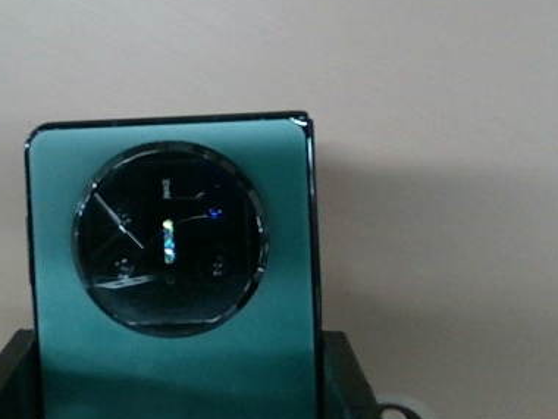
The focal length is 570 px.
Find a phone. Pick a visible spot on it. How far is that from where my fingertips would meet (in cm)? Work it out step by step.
Where the fingertips would meet: pixel (180, 352), depth ≈ 16.4 cm
Phone: pixel (174, 255), depth ≈ 12.4 cm
Forward = object depth - fingertip depth = 12.4 - 16.4 = -4.0 cm
Right of the fingertips ≈ 0.1 cm
Down from the fingertips ≈ -3.7 cm
Straight-line distance = sqrt(forward^2 + right^2 + down^2) = sqrt((-4.0)^2 + 0.1^2 + (-3.7)^2) = 5.4 cm
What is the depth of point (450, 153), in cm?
21.3
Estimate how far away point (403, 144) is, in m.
0.213
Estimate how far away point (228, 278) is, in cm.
12.4
